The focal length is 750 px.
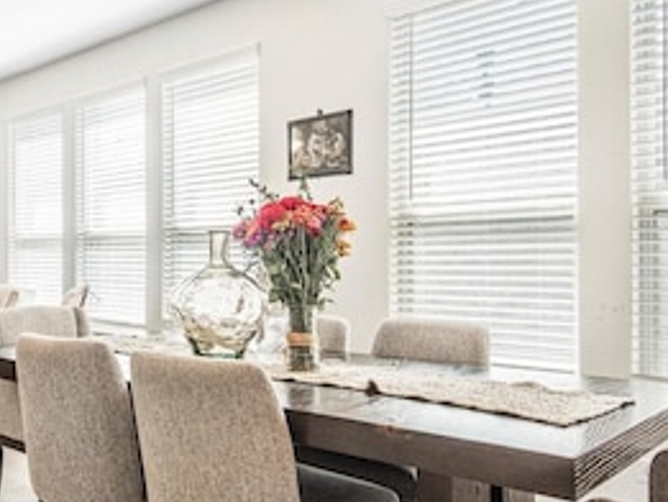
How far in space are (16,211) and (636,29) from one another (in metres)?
4.85

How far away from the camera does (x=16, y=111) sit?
5936mm

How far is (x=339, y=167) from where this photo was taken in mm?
3881

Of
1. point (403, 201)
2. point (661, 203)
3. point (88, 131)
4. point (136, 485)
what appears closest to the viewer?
point (136, 485)

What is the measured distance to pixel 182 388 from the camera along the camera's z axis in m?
1.73

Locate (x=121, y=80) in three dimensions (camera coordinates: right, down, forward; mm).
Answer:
(-1493, -1186, 5058)

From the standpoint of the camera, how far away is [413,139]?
145 inches

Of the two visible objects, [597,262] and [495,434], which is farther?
[597,262]

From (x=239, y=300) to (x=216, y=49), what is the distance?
2520 mm

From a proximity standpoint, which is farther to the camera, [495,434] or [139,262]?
[139,262]

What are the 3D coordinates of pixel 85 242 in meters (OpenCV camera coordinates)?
(-1.88, -0.07, 5.41)

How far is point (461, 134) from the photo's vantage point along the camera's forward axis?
353cm

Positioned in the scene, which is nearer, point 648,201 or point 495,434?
point 495,434

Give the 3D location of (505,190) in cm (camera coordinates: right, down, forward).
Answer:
(70, -25, 339)

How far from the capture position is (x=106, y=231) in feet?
17.2

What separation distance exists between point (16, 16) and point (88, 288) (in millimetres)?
1912

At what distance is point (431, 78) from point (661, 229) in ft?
3.92

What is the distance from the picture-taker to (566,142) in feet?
10.7

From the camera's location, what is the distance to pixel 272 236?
2.34 meters

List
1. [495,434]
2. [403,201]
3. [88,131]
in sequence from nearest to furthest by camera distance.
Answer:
[495,434], [403,201], [88,131]

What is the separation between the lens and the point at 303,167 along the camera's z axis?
398cm

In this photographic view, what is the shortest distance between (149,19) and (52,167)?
1.66 metres

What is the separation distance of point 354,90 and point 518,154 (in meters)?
0.92
